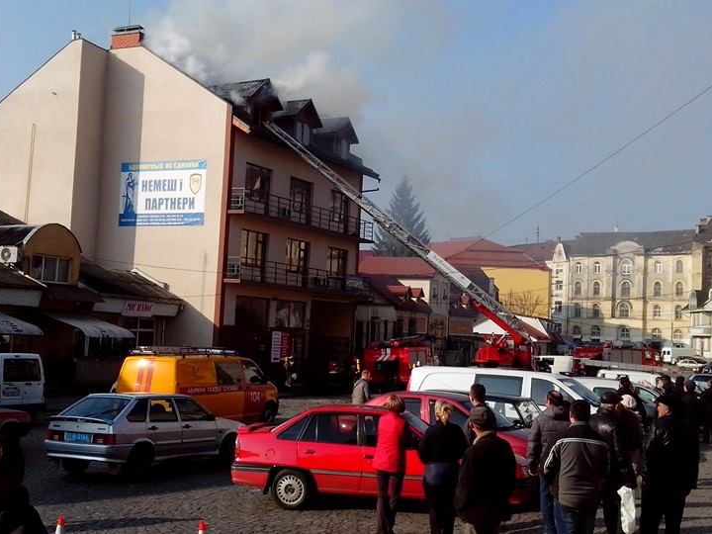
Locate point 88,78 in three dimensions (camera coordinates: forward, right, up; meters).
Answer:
(40.08, -12.34, 8.69)

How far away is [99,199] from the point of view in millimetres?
41081

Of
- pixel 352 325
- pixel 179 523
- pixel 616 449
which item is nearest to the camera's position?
pixel 616 449

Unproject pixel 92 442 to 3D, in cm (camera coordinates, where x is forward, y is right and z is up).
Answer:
(1366, -414, -276)

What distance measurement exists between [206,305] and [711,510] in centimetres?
2813

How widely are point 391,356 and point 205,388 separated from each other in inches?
727

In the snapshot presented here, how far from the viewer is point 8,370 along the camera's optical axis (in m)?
20.0

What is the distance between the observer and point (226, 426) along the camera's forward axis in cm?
1618

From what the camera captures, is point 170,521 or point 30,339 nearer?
point 170,521

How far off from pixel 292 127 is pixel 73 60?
10646mm

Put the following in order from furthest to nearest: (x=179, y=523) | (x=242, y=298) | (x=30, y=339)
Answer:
(x=242, y=298) > (x=30, y=339) > (x=179, y=523)

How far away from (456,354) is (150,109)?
22833 millimetres

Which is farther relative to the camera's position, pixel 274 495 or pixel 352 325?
pixel 352 325

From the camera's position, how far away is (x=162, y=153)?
131ft

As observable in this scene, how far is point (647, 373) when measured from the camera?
83.1ft

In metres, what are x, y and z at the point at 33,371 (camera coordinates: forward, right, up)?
(20.56, -7.65, -2.47)

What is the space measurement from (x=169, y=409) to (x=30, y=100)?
30.0 meters

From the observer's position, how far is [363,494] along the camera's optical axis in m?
11.8

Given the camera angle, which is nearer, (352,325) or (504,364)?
(504,364)

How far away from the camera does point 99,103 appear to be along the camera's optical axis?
4093cm

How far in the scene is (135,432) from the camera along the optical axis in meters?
14.0

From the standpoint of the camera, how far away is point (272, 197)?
1630 inches

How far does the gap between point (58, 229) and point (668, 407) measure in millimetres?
27072
